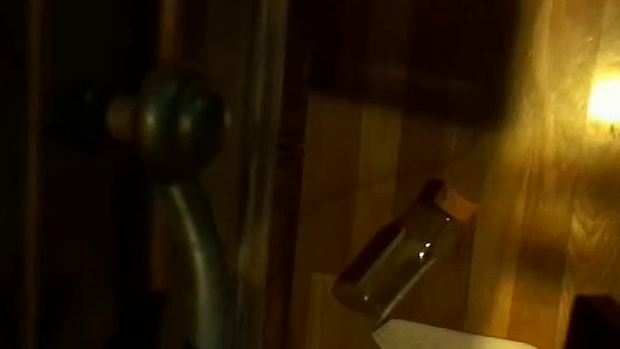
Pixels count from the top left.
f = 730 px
1. what's the real distance the spot at (580,285) to the spot at (382,141)
(in mm) Number only.
289
2. Please determine how far apart the spot at (521,3) and the spot at (570,164) are. (in mm) Number only.
191
3. What depth would a depth sensor at the camera report for the spot at (521,3) in mm? Number only.
891
